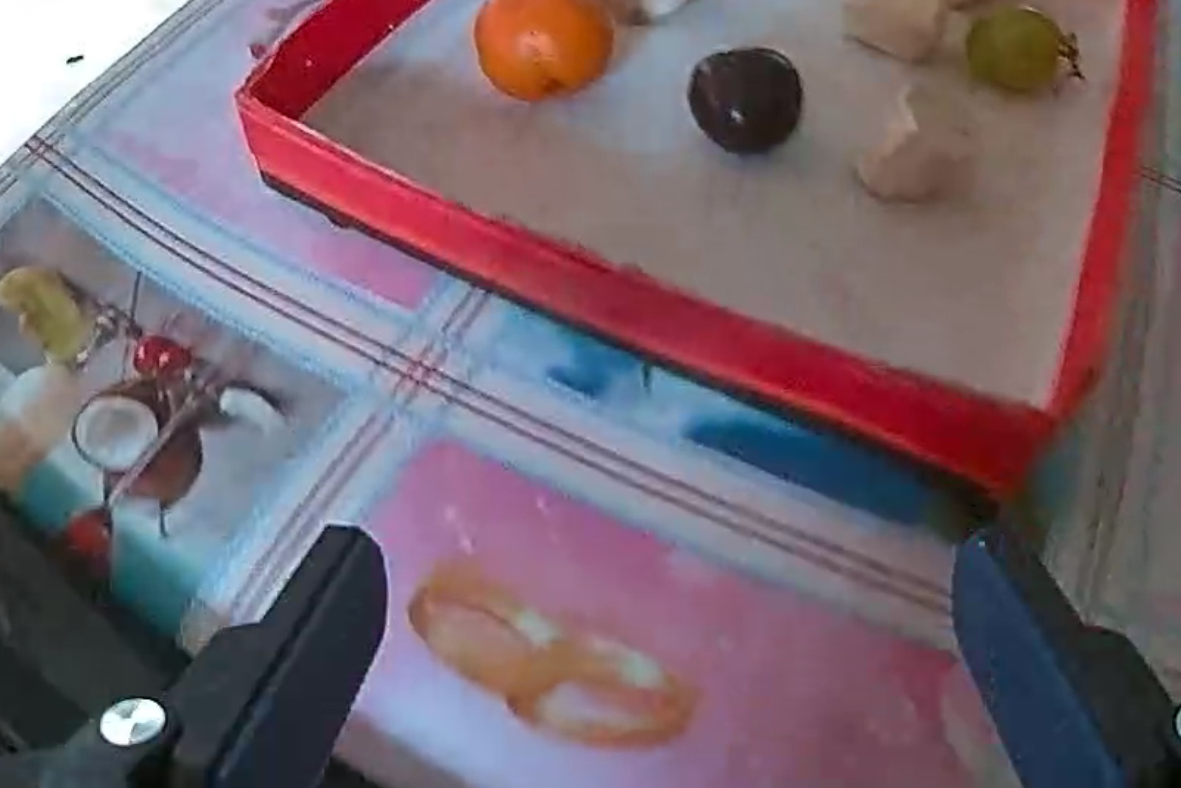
Given the red tray at (976,436), is the dark round fruit at (748,89) down or up from it in the picture?
up
Image-space vertical direction needed to move the red tray at (976,436) onto the small orange at (543,36): up or down?
up
With the red tray at (976,436) as reference, answer right or left: where is the dark round fruit at (748,89) in the image?
left
Can you tell me if the dark round fruit at (748,89) is narrow enough for a gripper that opens to 5 centimeters? Answer yes or no.
yes
Which way, left or right, should the red tray at (976,436) be dragged across the image to reach the small orange at (543,36)?
left
